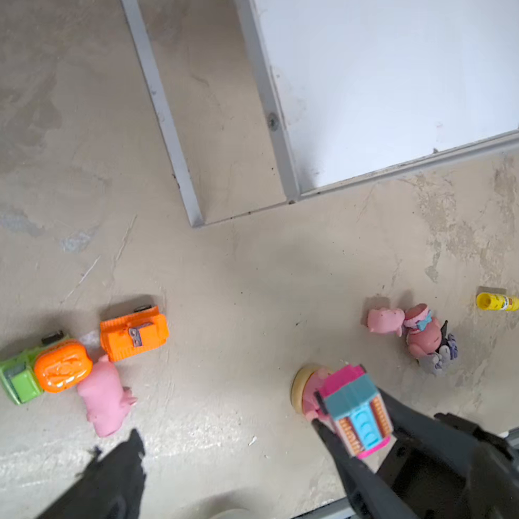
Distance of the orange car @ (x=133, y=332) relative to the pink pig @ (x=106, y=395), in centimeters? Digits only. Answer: 4.2
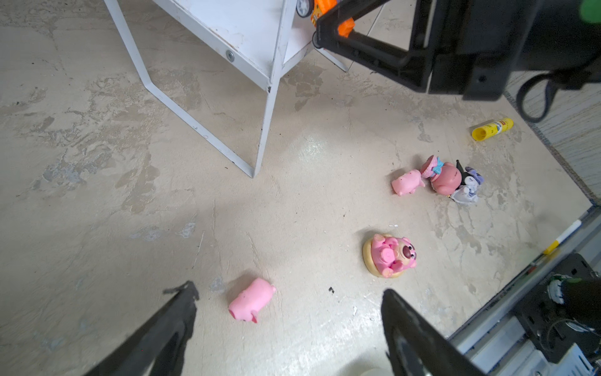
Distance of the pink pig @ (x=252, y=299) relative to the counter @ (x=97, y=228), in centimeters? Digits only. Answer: 18.6
